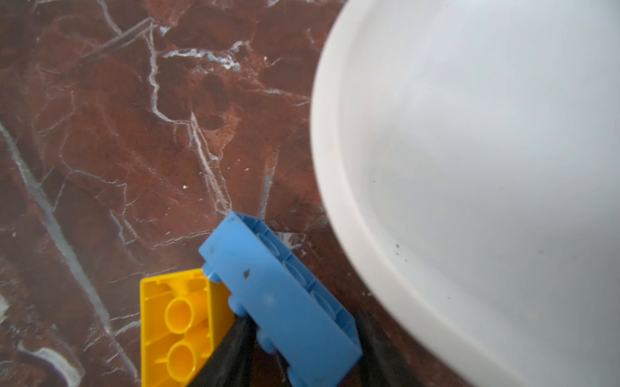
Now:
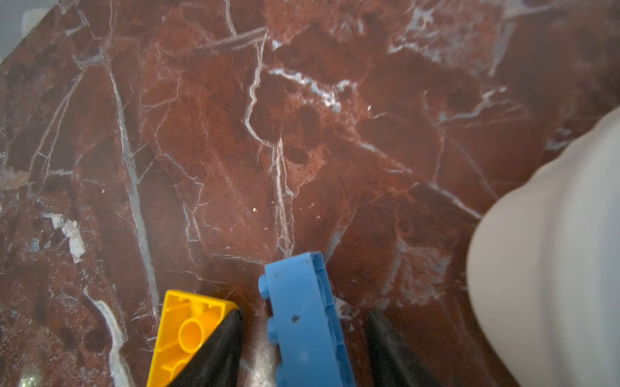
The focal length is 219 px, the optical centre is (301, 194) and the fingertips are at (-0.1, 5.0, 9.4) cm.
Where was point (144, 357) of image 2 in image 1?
[109, 379]
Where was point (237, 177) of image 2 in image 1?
[159, 163]
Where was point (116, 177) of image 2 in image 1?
[26, 215]
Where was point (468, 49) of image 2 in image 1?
out of view
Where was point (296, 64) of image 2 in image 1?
[188, 41]
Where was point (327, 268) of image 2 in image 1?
[267, 210]
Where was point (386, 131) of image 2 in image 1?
[285, 73]
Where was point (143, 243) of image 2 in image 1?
[76, 267]
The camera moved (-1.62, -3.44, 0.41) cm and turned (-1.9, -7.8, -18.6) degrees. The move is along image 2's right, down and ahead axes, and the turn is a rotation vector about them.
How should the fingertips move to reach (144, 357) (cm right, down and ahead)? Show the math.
Same point in image 1: (109, 379)
Lens distortion: small
With the camera's turn undone = (109, 379) rotated by (1.9, 7.8, 18.6) degrees = (120, 291)
Parallax in y = 291 - 357 = -66 px
Pixels from centre = 291 - 194 = 97 px
Depth = (focal length * move down - pixels from centre * move ahead) / parallax = (219 * (-3.44) - 97 * 0.41) / (-66) = (-753.36 - 39.77) / (-66) = -793.13 / (-66) = 12.0 cm
Right of the camera: about -8.6 cm
Down from the camera: about 8.4 cm
Offset = (right, down, depth) - fingertips = (-8.6, 8.4, 12.0) - (-0.1, 5.0, 9.4) = (-8.5, 3.4, 2.6) cm
Between the fingers? no
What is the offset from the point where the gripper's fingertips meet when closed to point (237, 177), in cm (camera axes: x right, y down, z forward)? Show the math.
Same point in image 1: (159, 163)
Lens distortion: small
With the camera's turn undone = (159, 163) rotated by (1.9, 7.8, 18.6) degrees = (214, 122)
Parallax in y = 122 - 177 = -55 px
Pixels from centre = 122 - 194 = -72 px
Depth = (focal length * move down - pixels from centre * move ahead) / parallax = (219 * (-3.44) - (-72) * 0.41) / (-55) = (-753.36 - (-29.52)) / (-55) = -723.84 / (-55) = 13.2 cm
Right of the camera = (x - centre x) * depth / focal length = (237 - 301) * 13.2 / 219 = -3.9 cm
Down from the camera = (y - centre y) * depth / focal length = (177 - 194) * 13.2 / 219 = -1.0 cm
Offset = (right, down, depth) - fingertips = (-3.9, -1.0, 13.2) - (-0.1, 5.0, 9.4) = (-3.8, -6.0, 3.8) cm
Between the fingers? no
